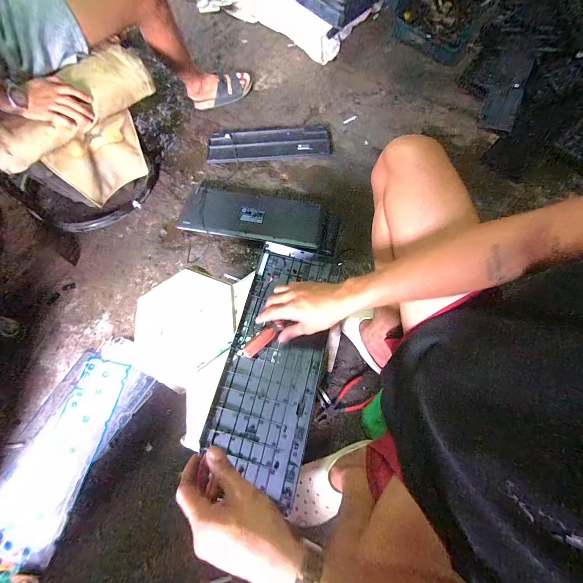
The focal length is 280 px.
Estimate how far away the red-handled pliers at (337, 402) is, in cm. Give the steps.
Edge pixels: (315, 418), (374, 395)
Actual size across the view ~ 16.0 cm
Size in pixels = sqrt((374 - 315)**2 + (418 - 395)**2) = 63 px
Distance from the camera = focal length * actual size / size in pixels = 280 * 16.0 / 63 = 71.1 cm
